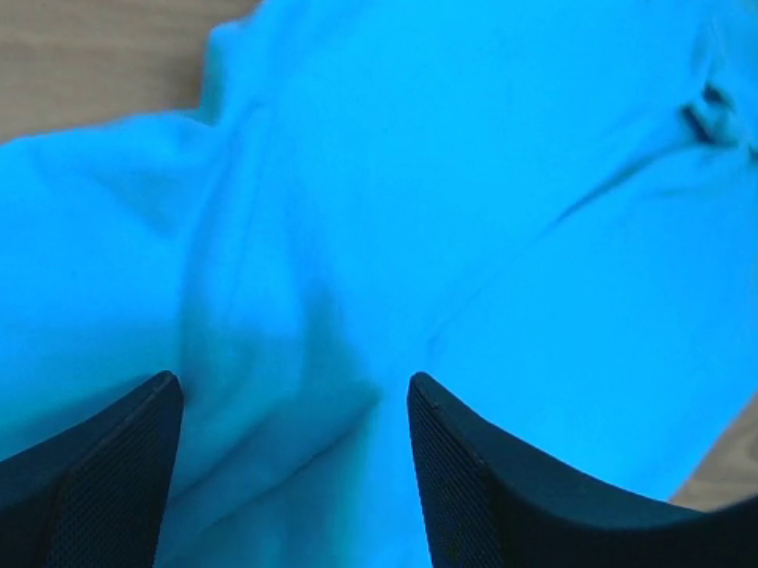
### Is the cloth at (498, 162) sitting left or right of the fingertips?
Right, judging by the image.

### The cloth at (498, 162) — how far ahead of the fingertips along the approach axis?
3.1 inches along the approach axis.

